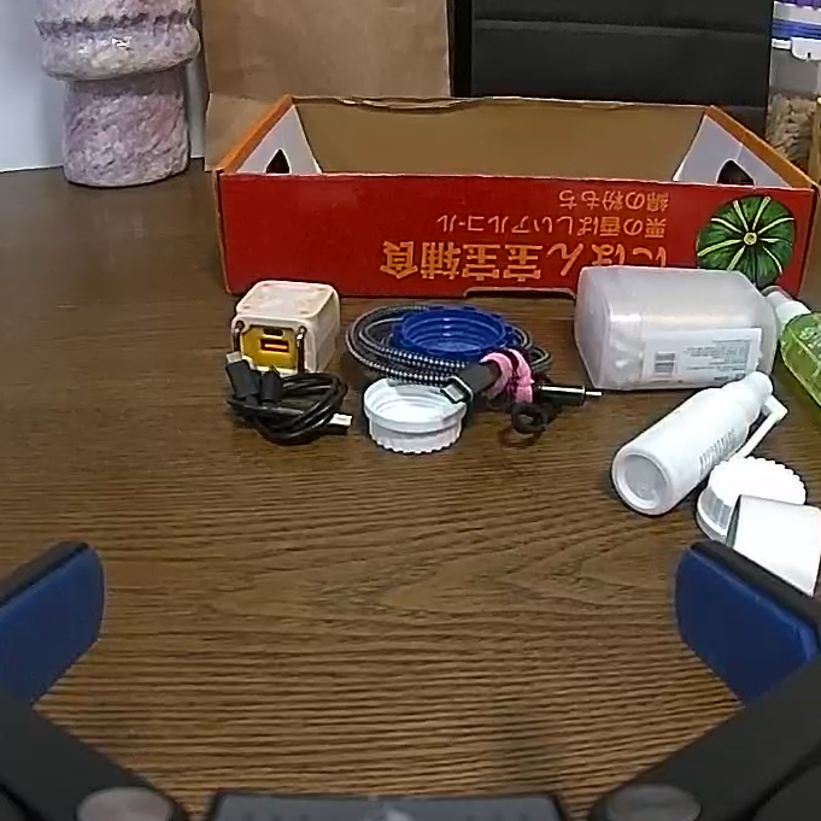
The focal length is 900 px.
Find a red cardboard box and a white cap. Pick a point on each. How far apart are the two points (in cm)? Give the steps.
Red cardboard box: pixel (352, 194), depth ≈ 46.7 cm
White cap: pixel (406, 417), depth ≈ 34.9 cm
Difference across the image ≈ 10.8 cm
Depth difference = 46.7 − 34.9 = 11.8 cm
Total distance = √(difference across the image² + depth difference²) = √(10.8² + 11.8²) = 16.0 cm
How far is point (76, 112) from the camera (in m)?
0.691
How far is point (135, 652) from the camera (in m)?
0.254
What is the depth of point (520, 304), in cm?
48.7
